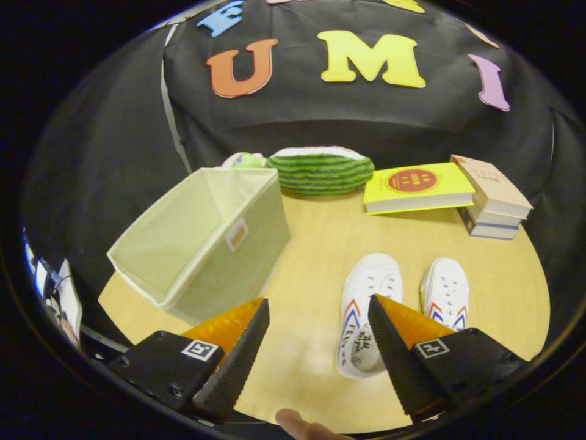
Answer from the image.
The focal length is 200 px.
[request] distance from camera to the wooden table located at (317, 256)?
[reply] around 36.6 cm
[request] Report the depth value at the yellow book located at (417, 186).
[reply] around 39.6 cm
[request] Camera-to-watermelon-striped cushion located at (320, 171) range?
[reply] around 45.8 cm
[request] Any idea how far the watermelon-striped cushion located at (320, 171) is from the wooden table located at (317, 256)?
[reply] around 23.5 cm
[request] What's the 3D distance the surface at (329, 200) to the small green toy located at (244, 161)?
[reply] around 28.6 cm
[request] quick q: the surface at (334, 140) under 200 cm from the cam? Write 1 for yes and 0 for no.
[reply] 1
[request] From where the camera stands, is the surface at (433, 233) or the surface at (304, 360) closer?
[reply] the surface at (304, 360)
